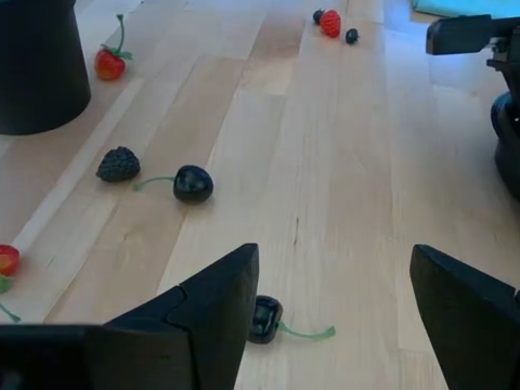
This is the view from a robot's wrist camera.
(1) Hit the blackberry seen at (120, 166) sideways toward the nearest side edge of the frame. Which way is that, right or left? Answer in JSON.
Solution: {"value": "left"}
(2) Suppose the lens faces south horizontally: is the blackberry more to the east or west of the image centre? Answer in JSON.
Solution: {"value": "east"}
